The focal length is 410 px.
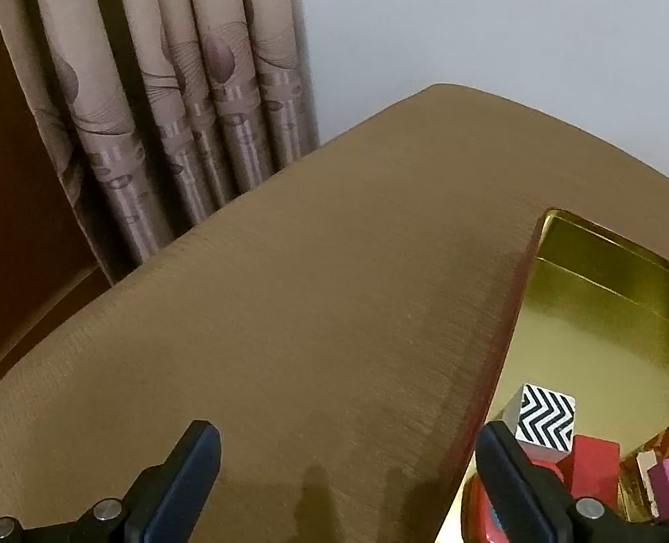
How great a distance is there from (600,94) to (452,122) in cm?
20.1

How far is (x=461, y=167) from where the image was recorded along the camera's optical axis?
361 millimetres

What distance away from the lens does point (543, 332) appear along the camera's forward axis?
22.9 cm

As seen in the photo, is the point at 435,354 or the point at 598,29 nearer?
the point at 435,354

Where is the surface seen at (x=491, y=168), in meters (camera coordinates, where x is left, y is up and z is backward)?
(-0.148, 0.102, -0.360)

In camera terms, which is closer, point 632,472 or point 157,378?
point 632,472

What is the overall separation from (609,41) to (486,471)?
495 millimetres

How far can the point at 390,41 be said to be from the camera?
1.802ft

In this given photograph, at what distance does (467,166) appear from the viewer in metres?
0.362

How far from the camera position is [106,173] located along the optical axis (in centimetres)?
56.1

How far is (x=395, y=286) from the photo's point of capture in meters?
0.263

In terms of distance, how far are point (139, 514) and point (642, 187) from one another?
1.615 ft

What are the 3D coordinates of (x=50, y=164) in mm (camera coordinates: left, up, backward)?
(407, 169, -469)

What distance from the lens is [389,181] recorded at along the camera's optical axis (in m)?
0.348

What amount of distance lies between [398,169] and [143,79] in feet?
1.442

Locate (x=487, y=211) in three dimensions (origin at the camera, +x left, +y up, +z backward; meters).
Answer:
(-0.125, 0.052, -0.315)

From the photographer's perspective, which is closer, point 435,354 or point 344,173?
point 435,354

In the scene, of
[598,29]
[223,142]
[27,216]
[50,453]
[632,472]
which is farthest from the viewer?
[223,142]

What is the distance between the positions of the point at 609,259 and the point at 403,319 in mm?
153

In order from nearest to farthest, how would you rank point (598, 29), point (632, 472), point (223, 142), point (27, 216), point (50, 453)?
point (632, 472) → point (50, 453) → point (598, 29) → point (27, 216) → point (223, 142)

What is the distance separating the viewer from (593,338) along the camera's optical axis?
0.223 metres

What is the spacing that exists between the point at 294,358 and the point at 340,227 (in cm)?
11.8

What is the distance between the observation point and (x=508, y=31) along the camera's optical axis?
421mm
